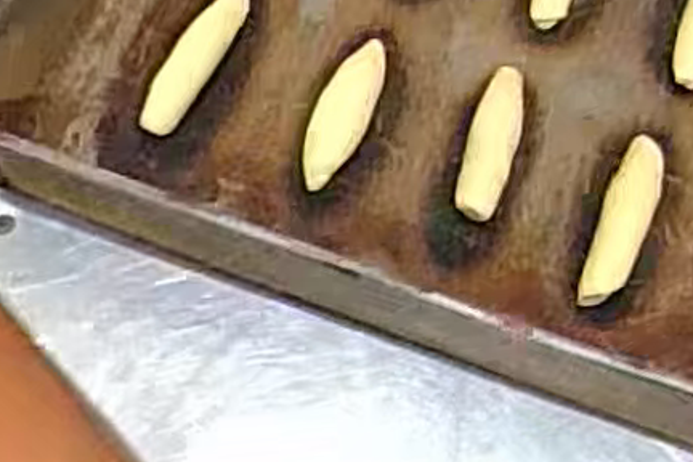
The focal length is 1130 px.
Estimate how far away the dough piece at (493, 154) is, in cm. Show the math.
Edges: (514, 67), (470, 220)
Physical span ≈ 6.3 cm
Apparent span = √((514 − 470)² + (220 − 67)²) = 159 px
Distance = focal length × physical span ÷ apparent span = 1130 × 6.3 ÷ 159 = 44.8 cm
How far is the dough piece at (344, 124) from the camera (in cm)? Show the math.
Edges: (373, 38), (310, 192)
Physical span ≈ 6.7 cm
Apparent span = √((373 − 310)² + (192 − 38)²) = 166 px
Distance = focal length × physical span ÷ apparent span = 1130 × 6.7 ÷ 166 = 45.6 cm
